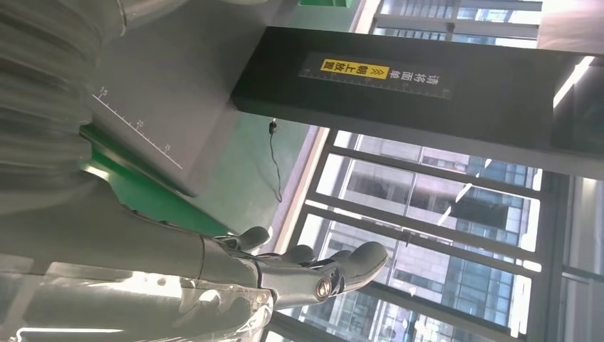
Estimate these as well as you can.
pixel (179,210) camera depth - 439 millimeters
